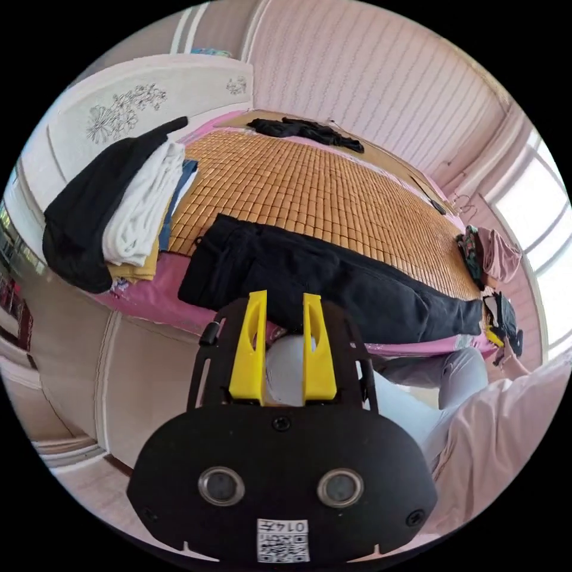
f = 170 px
Who is nearer to the camera, the point at (252,285) or the point at (328,360)?
A. the point at (328,360)
B. the point at (252,285)
A

Who is nearer to the camera, the point at (192,187) or the point at (288,264)?
A. the point at (192,187)
B. the point at (288,264)
B

Who is nearer to the camera, the point at (210,189) or the point at (189,302)?
A. the point at (210,189)
B. the point at (189,302)
B

Kindly provide the distance between the point at (252,285) and the point at (192,187).
A. 21.5 inches
B. 15.0 inches
C. 30.8 inches
B

What's the z-distance of the point at (374,204) from the camera?
A. 23.2 inches
B. 14.9 inches
A

